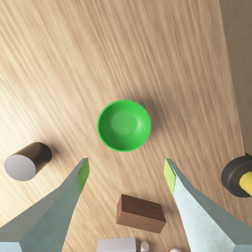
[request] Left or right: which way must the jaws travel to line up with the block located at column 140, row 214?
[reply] right
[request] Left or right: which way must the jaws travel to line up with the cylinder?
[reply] left
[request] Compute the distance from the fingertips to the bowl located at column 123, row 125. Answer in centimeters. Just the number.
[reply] 13.1
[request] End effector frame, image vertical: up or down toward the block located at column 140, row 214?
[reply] down
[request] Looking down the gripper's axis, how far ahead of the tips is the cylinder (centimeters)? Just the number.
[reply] 7.7
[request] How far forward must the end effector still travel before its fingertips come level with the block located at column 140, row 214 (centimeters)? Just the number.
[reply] 8.7
